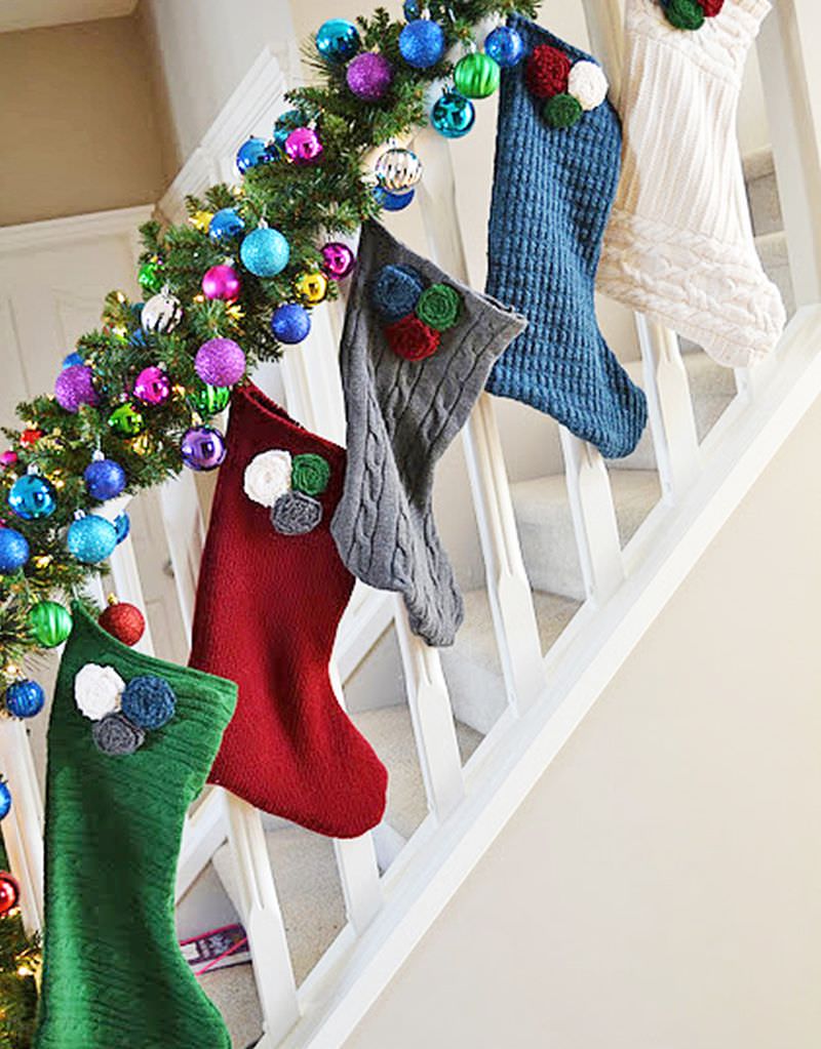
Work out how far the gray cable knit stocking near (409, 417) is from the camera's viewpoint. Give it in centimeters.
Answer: Roughly 199.4 centimeters.
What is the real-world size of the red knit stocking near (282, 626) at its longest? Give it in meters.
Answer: Roughly 0.468 meters.
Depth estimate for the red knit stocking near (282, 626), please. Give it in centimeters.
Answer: Roughly 199.7 centimeters.
